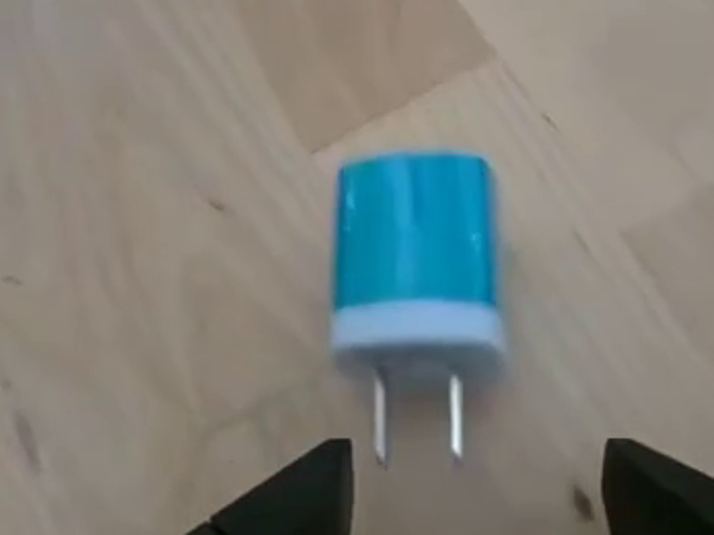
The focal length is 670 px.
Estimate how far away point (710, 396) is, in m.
0.12
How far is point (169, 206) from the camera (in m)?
0.15
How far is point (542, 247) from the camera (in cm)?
13.7
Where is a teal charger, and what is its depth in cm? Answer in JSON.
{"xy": [414, 256], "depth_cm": 10.7}
